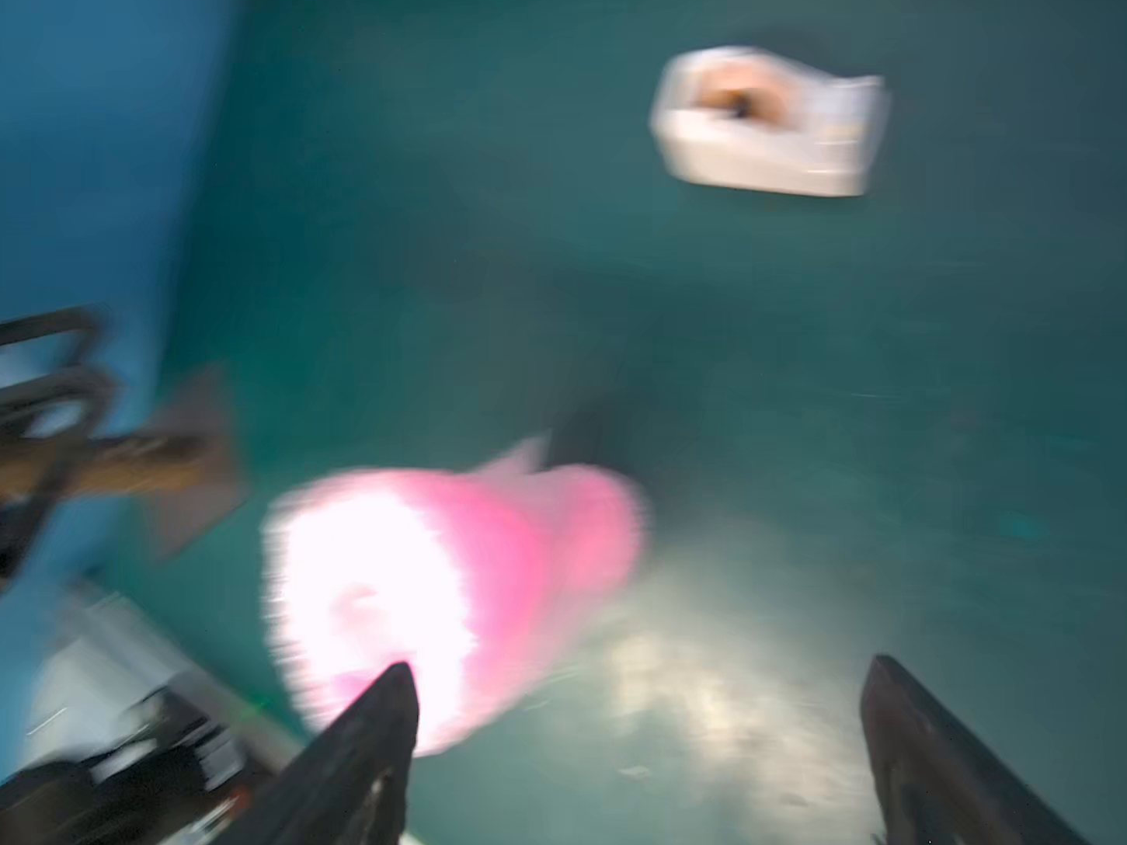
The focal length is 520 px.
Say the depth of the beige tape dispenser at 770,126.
30.1 cm.

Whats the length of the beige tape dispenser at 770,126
It's 15.4 cm long.

